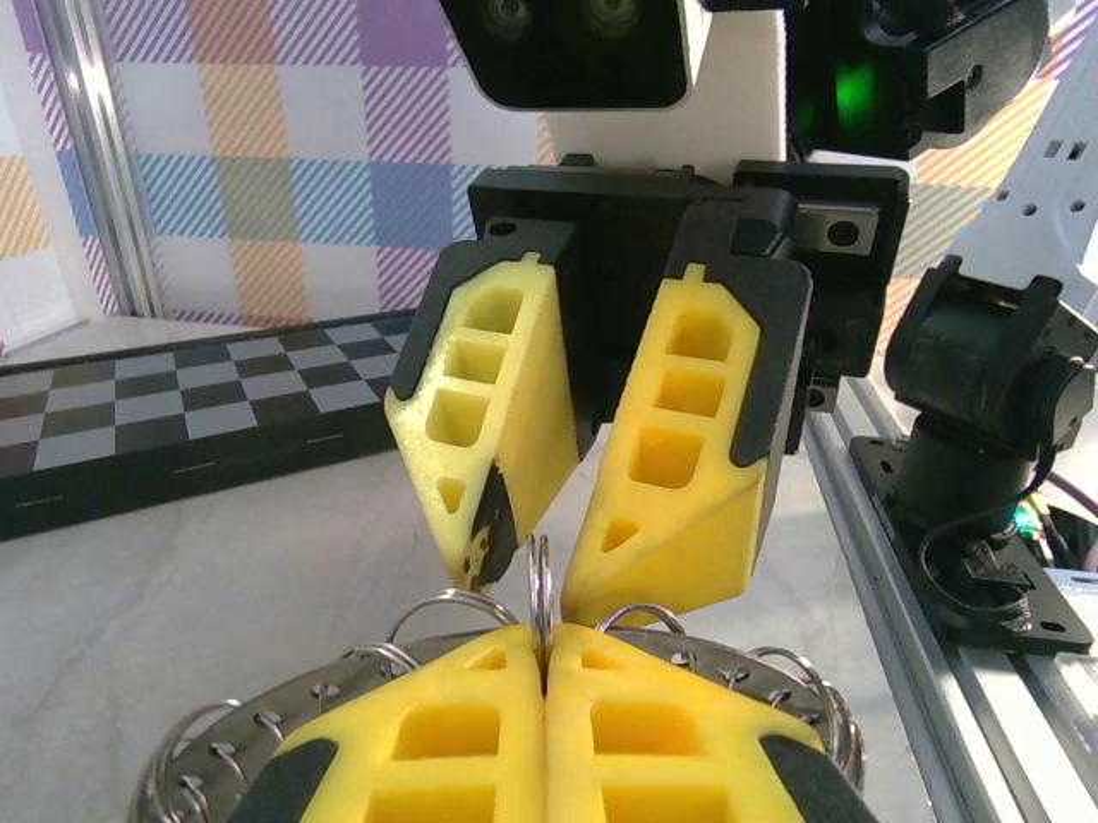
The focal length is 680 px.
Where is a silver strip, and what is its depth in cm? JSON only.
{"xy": [74, 30], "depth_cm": 65.8}
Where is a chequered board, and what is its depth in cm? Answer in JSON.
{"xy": [93, 410], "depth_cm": 43.6}
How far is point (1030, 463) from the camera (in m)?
0.349
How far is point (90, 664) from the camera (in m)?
0.301
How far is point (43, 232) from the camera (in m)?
0.673
